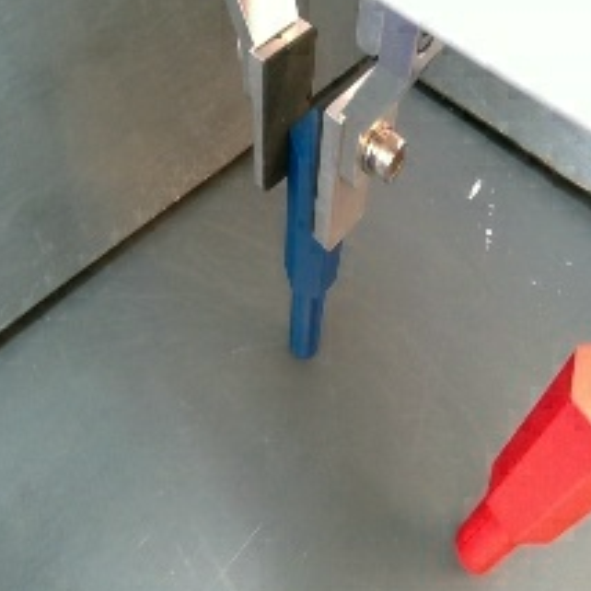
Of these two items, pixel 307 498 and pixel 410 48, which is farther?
pixel 307 498

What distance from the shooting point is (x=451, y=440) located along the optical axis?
201mm

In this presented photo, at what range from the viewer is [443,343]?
0.225 metres

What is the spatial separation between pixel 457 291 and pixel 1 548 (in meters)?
0.235

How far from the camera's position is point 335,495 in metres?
0.189

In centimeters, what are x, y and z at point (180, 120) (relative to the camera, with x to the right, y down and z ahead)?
(-7.0, -8.1, 26.0)

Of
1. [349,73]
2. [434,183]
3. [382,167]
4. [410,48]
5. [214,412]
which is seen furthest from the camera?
[349,73]

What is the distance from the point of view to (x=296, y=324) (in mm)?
217

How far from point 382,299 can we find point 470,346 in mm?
48

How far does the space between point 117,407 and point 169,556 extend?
60 mm

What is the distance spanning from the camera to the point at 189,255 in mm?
251

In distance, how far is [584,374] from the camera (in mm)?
102

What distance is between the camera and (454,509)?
0.615 feet

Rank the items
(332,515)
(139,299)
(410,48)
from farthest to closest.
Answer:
(139,299), (332,515), (410,48)

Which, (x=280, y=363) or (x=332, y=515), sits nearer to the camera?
(x=332, y=515)

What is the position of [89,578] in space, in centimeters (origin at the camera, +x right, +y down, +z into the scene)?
(-8.3, 8.6, 17.2)

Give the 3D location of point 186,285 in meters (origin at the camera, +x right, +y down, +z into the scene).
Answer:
(-0.061, -0.004, 0.241)

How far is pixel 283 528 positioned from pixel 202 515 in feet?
0.113

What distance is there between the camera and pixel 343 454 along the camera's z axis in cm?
19.8

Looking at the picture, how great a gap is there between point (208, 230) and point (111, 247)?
0.056m

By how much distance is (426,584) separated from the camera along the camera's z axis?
17.4 cm

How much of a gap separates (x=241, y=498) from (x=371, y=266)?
0.119 meters

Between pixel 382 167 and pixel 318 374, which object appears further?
pixel 318 374
